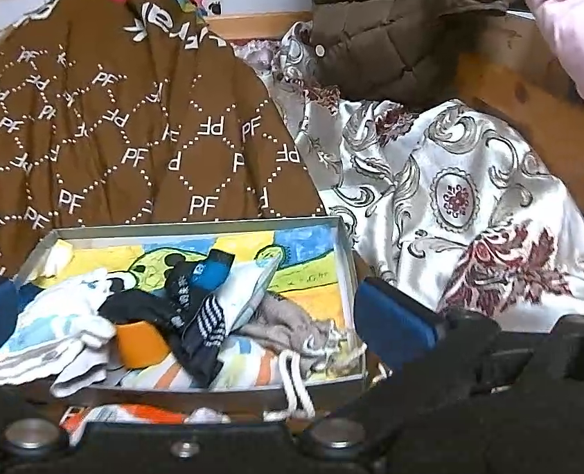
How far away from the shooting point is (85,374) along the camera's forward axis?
0.42 m

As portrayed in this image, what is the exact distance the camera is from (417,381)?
0.08 m

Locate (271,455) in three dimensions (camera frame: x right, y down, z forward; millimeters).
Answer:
(-2, 27, 60)

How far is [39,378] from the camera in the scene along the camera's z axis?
416 mm

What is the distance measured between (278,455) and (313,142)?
0.84 metres

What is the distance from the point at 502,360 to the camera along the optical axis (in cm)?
8.9

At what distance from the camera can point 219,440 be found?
6.1cm

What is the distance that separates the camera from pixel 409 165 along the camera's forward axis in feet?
2.42

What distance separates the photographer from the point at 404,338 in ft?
0.38

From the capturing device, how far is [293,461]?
5.9 centimetres

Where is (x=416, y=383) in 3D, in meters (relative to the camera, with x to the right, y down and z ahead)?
(0.020, 0.023, 0.077)

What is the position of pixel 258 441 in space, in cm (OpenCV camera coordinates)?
(-0.4, 2.6, 6.2)

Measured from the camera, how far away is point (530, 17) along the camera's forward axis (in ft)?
2.24
